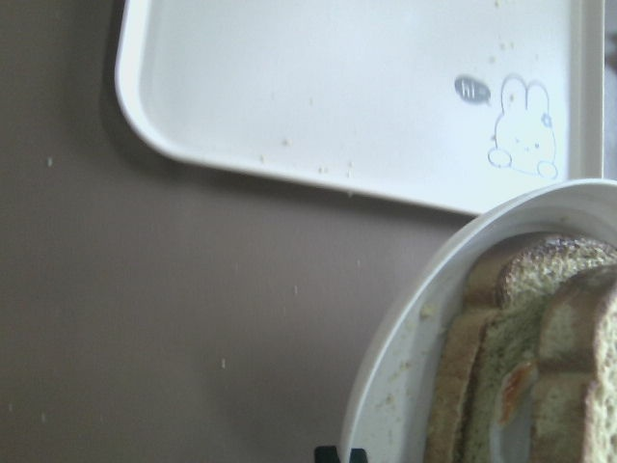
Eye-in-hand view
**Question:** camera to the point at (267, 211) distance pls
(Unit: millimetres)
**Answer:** Close to 242mm.

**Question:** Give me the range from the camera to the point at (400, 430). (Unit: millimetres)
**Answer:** About 167mm.

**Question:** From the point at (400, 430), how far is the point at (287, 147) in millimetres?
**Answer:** ~153mm

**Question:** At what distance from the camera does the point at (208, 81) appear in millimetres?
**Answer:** Looks like 237mm.

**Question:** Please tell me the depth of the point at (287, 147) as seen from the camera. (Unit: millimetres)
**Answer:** I'd say 249mm.

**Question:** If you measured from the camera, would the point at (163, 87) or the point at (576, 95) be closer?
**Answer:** Pretty sure it's the point at (163, 87).

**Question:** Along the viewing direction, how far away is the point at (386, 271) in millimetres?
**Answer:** 267mm or so.

